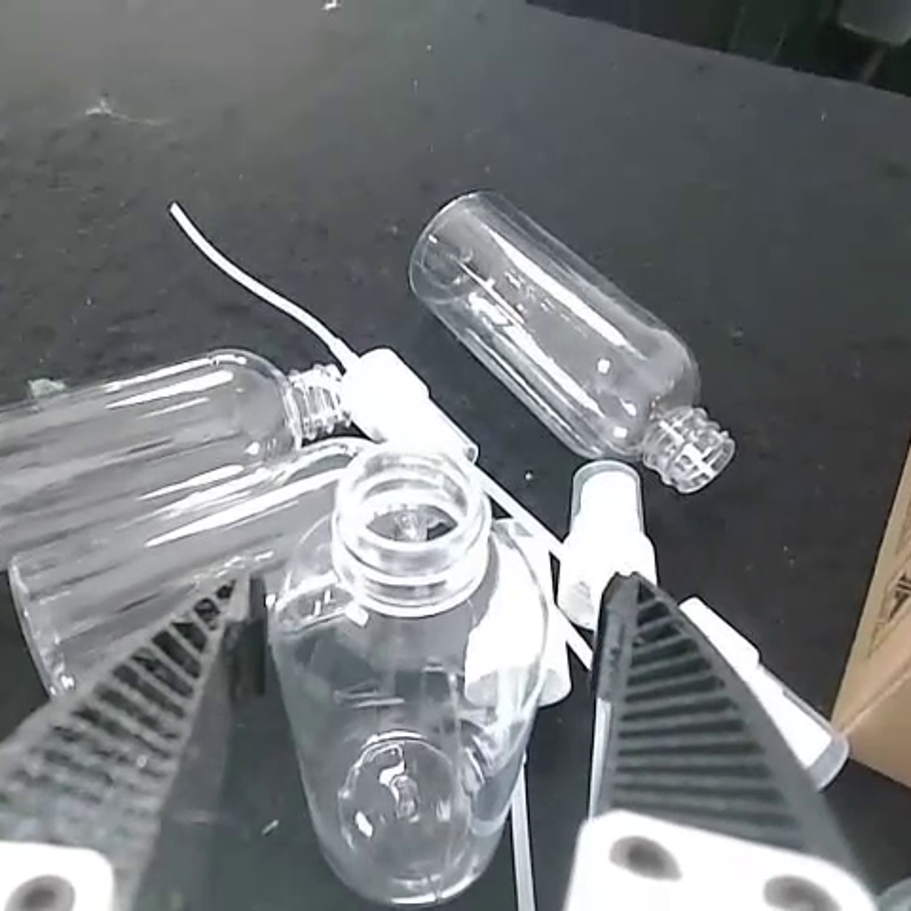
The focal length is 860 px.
What is the real-world size of the bottle at (591, 361) at its longest? Give it in cm. Use a full sentence. The longest side of the bottle at (591, 361) is approximately 11.0 cm.
How wide does the bottle at (591, 361) measure? Give it in cm. Use a full sentence. The bottle at (591, 361) is approximately 3.9 cm in width.
